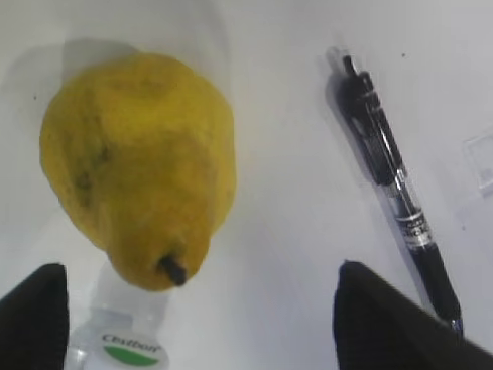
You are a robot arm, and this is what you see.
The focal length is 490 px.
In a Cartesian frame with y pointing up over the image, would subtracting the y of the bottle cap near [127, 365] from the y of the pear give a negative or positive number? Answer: Positive.
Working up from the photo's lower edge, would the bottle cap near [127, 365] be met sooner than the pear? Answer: Yes.
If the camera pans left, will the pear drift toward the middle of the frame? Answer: Yes.
